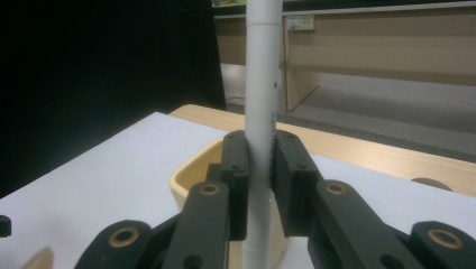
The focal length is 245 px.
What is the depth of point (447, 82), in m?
1.30
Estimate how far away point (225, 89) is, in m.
2.36
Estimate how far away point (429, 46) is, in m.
1.26
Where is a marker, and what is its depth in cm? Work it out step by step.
Position in the image: (262, 84)
Edge pixels: (245, 134), (275, 134)
Apparent size = 275 − 245 = 30 px
True size ≈ 1.1 cm
Depth = focal length × true size ÷ apparent size = 245 × 1.1 ÷ 30 = 9.0 cm
